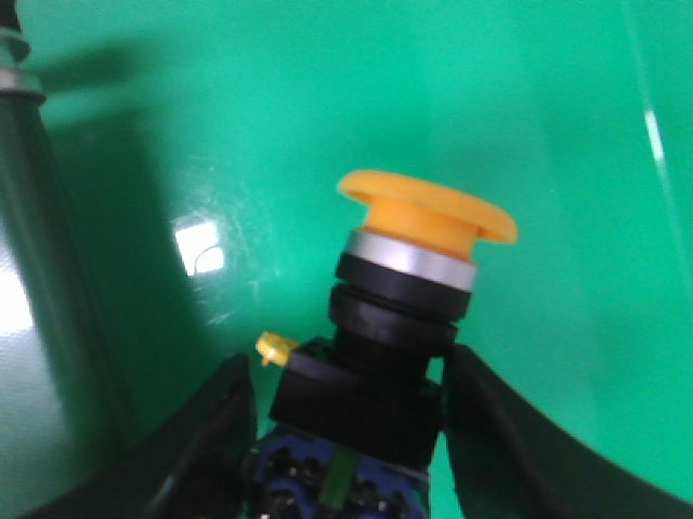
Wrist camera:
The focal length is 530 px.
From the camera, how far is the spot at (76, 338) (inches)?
4.8 in

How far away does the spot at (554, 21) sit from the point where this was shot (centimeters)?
20.1 cm

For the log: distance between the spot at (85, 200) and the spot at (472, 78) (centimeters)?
14.1 cm

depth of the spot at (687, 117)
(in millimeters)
194 mm

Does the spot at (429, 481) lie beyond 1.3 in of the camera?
Yes

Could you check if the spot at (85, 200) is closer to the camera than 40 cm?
Yes

